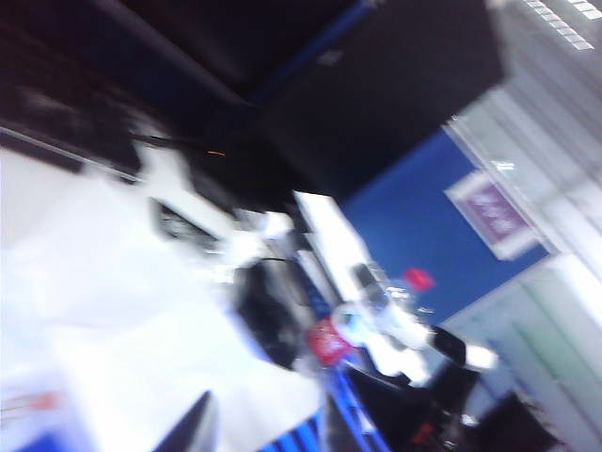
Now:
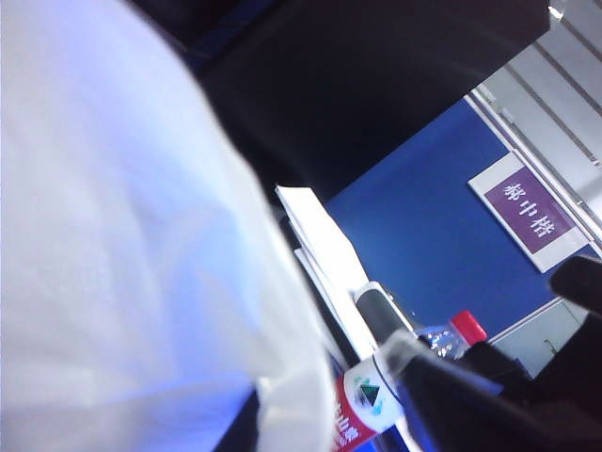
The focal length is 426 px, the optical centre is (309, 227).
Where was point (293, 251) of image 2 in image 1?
[302, 234]
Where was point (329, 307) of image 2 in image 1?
[327, 273]
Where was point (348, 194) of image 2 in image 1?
[355, 202]
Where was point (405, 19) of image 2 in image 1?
[383, 79]
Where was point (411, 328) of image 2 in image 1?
[384, 287]
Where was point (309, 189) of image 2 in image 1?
[323, 196]
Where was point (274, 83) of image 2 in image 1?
[294, 122]
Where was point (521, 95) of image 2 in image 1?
[492, 127]
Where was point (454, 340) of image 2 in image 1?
[403, 286]
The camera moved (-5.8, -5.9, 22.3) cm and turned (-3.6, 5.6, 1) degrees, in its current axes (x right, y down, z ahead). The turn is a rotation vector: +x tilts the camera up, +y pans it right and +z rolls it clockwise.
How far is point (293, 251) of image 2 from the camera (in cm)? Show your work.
Match in image 1: (302, 234)
Lens distortion: small
Without the rotation = (302, 234) rotated by (3.6, -5.6, -1) degrees = (260, 208)
Parallax in y = 208 - 251 = -43 px
Pixels from centre = 208 - 227 = -19 px
Depth = (focal length * move down - pixels from centre * move ahead) / parallax = (426 * (-5.9) - (-19) * 22.3) / (-43) = (-2513.4 - (-423.7)) / (-43) = -2089.7 / (-43) = 48.6 cm
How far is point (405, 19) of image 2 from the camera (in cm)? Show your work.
Match in image 1: (383, 79)
Lens distortion: small
Without the rotation = (383, 79) rotated by (3.6, -5.6, -1) degrees = (339, 49)
Parallax in x = 339 - 405 = -66 px
Pixels from centre = 339 - 309 = 30 px
Depth = (focal length * move right - pixels from centre * move ahead) / parallax = (426 * (-5.8) - 30 * 22.3) / (-66) = (-2470.8 - 669) / (-66) = -3139.8 / (-66) = 47.6 cm
